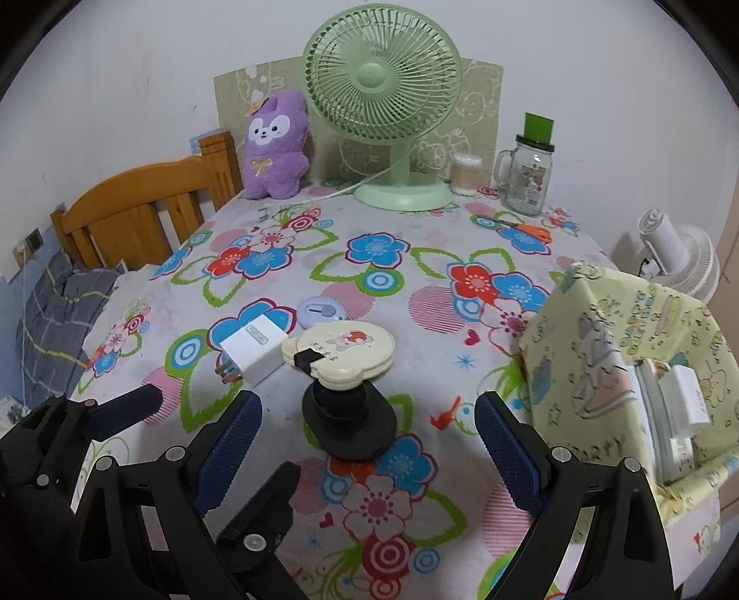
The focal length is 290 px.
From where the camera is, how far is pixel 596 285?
0.143 metres

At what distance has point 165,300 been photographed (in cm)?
28.2

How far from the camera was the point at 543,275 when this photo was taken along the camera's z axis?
29.8 centimetres

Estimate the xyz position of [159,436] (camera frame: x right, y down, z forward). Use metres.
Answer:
(-0.162, 0.094, 0.164)

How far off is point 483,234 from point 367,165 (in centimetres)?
30.5

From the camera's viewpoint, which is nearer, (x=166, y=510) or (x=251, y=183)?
(x=166, y=510)

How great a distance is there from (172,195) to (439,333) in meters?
0.704

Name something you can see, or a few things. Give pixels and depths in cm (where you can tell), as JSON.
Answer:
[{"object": "white cube-shaped plastic wall charger", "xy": [251, 353], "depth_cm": 19.5}, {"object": "small lilac round disc", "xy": [320, 311], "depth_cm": 24.6}, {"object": "pale yellow cartoon-print open box", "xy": [614, 350]}]

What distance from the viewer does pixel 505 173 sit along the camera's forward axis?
49.7 cm

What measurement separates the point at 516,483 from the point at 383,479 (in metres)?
0.104

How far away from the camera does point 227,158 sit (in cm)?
48.7

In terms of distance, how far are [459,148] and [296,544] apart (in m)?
0.641

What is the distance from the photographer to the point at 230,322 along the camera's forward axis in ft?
0.827

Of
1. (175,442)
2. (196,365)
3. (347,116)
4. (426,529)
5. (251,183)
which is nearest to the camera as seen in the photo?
(426,529)

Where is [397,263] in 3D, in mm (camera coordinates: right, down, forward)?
(34, -59, 315)

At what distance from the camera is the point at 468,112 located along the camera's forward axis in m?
0.430

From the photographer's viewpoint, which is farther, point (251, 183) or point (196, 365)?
point (251, 183)

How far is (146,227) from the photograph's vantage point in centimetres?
60.8
